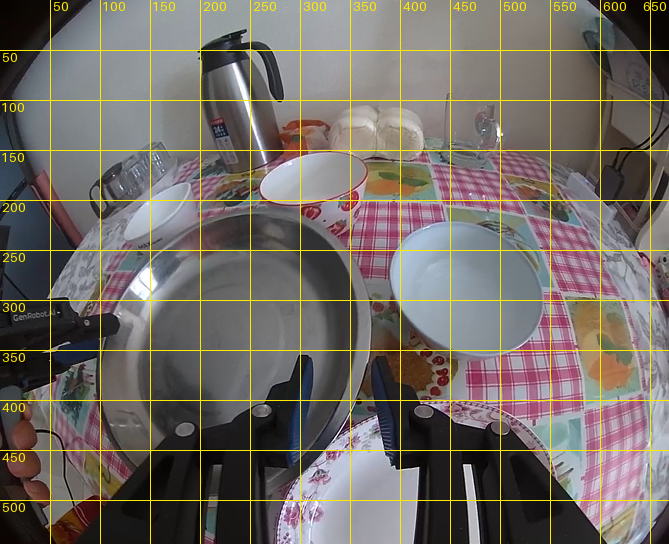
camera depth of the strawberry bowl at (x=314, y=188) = 0.30 m
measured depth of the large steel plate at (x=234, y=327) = 0.19 m
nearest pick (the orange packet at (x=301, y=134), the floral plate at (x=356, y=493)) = the floral plate
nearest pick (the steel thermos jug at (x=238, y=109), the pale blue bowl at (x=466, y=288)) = the pale blue bowl
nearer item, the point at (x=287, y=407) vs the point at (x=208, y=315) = the point at (x=287, y=407)
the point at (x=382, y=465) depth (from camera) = 0.14 m
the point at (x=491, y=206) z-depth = 0.28 m
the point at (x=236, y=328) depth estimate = 0.19 m
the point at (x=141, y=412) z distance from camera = 0.15 m
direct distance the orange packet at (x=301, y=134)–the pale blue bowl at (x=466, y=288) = 0.37 m
